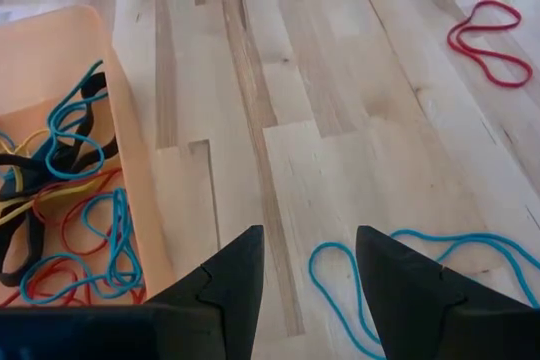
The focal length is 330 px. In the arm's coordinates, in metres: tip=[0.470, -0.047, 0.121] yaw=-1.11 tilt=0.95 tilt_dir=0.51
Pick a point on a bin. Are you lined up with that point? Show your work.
Bin: pixel (44, 171)
Spot straight below the gripper: (309, 311)
Error right in the picture ≈ -0.183 m
Error up in the picture ≈ 0.088 m
Picture right, in the arm's axes = (cos(yaw), sin(yaw)) = (cos(-1.11), sin(-1.11)) = (0.445, -0.896)
Picture up, in the arm's axes = (-sin(yaw), cos(yaw)) = (0.896, 0.445)
Move = error right · picture right + error up · picture up = -0.183 · (0.445, -0.896) + 0.088 · (0.896, 0.445) = (-0.003, 0.203) m
New position = tip + move = (0.470, -0.047) + (-0.003, 0.203) = (0.467, 0.156) m
Length of the move = √((-0.003)² + 0.203²) = 0.203 m
Lined up (within 0.02 m)? 0.203 ≥ 0.02, so no
